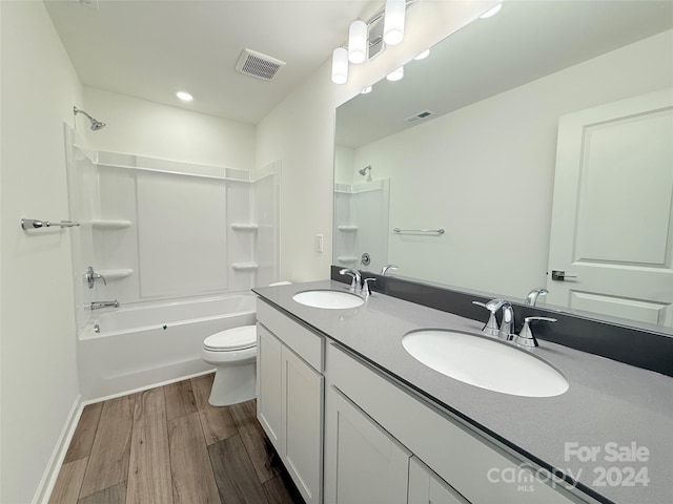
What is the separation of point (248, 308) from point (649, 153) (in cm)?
303

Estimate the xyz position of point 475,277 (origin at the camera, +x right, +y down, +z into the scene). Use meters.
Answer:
(0.56, 0.10, 1.09)

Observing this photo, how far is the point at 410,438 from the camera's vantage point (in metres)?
0.64

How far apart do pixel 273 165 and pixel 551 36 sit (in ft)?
7.13

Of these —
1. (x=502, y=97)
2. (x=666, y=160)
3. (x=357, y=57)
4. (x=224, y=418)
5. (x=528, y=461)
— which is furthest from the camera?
(x=224, y=418)

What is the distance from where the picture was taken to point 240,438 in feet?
5.22

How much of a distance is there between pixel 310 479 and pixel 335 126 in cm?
187

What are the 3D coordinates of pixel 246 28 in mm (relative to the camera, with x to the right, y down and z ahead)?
(-528, -1312, 1596)

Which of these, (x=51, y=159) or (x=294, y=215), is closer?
(x=51, y=159)

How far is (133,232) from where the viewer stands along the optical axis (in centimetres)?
256

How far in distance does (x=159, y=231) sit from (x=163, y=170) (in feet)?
1.96

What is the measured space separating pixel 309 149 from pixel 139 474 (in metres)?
2.17

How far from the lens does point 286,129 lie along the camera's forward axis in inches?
95.2

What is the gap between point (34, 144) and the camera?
4.25 feet

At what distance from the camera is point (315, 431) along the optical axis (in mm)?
1006

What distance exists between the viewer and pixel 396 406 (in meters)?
0.67

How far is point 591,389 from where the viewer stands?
0.60m

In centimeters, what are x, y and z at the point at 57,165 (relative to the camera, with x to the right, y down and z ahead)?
(-164, -51, 159)

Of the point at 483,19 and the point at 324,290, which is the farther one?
the point at 324,290

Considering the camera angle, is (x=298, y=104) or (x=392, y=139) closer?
(x=392, y=139)

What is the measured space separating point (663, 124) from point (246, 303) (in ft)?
10.2

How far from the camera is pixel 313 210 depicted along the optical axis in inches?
80.9

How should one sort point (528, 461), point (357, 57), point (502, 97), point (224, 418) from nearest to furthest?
point (528, 461)
point (502, 97)
point (357, 57)
point (224, 418)
